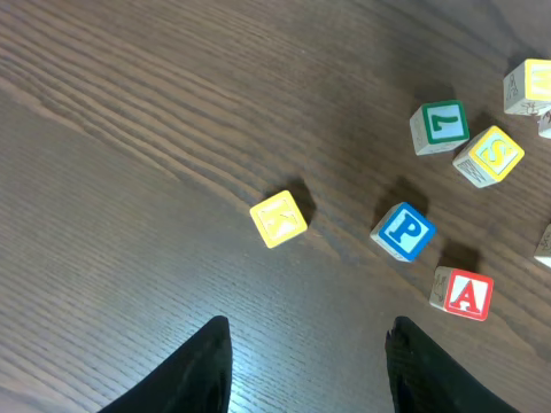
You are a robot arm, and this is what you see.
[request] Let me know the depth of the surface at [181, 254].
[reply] 284 mm
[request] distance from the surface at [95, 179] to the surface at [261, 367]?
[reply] 188 mm
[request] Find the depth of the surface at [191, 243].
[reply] 285 mm
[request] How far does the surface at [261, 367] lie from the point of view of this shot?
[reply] 271 mm
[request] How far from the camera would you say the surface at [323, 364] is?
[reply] 268 mm
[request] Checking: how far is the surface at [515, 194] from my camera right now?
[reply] 271 mm
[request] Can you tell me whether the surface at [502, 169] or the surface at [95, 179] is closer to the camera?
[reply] The surface at [502, 169]
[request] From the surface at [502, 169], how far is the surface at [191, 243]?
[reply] 229 mm
